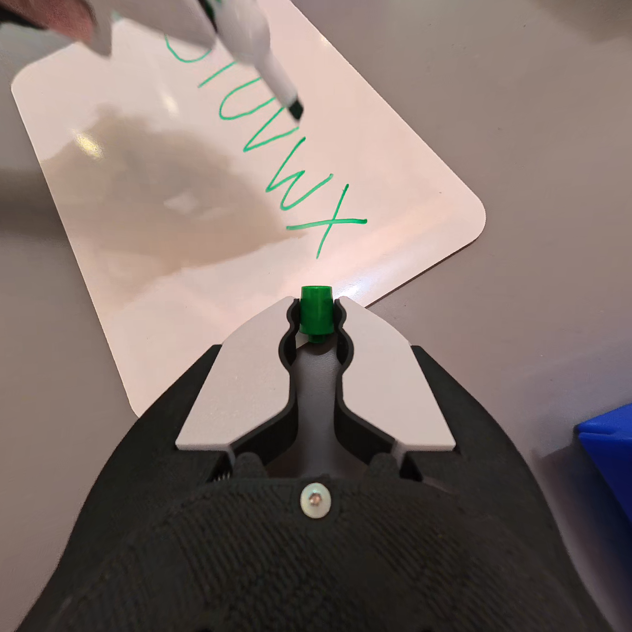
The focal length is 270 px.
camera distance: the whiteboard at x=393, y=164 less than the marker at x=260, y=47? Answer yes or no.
No
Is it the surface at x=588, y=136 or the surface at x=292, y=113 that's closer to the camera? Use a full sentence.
In the depth comparison of the surface at x=588, y=136 and the surface at x=292, y=113, the closer one is the surface at x=292, y=113.
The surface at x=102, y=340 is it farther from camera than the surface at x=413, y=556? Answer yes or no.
Yes
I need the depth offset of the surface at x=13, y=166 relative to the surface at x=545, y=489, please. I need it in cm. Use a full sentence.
The distance from the camera to the surface at x=13, y=166 minus the distance to the surface at x=545, y=489 comes out to 7.3 cm.
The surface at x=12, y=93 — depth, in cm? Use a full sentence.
In this image, the depth of the surface at x=12, y=93 is roughly 21.5 cm.
